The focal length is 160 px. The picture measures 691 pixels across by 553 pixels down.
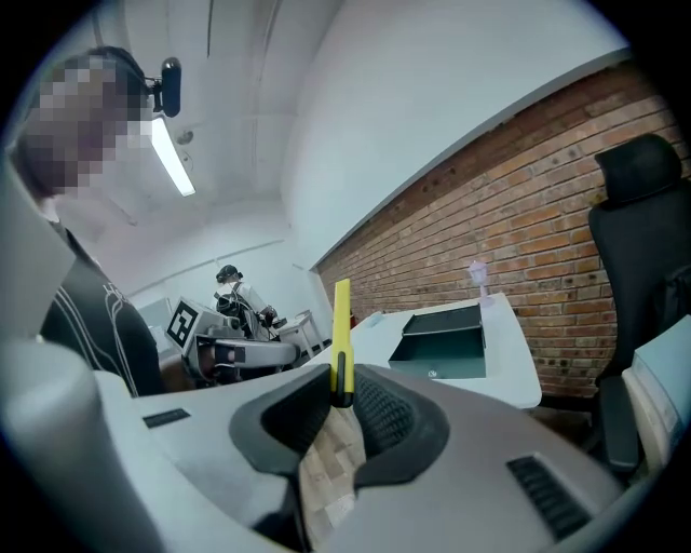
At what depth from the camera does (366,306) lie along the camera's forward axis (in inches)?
70.11

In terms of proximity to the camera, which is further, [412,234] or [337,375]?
[412,234]

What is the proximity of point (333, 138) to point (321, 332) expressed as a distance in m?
2.682

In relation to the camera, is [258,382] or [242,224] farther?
[242,224]

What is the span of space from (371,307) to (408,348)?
123.1 cm

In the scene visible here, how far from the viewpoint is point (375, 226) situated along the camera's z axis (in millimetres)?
1257

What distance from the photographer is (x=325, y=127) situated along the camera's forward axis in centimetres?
107.9

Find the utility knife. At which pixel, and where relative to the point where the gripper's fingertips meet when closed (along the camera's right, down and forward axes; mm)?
(340, 322), offset (2, -19, 18)

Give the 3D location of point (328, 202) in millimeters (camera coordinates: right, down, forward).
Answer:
(-172, -720, 1449)

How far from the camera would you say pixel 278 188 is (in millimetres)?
2594

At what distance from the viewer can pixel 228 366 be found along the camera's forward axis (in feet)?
0.518

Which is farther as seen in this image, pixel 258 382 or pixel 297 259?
pixel 297 259

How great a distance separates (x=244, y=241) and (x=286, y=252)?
72.2 cm

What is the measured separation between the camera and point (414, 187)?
0.859 metres

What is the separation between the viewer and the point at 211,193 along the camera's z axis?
77.19 inches

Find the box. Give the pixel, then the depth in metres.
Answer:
(442,337), 0.417 metres

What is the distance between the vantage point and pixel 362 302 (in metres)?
1.834

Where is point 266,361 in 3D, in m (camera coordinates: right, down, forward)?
(-0.095, 0.097, 0.169)

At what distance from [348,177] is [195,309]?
1.259 metres
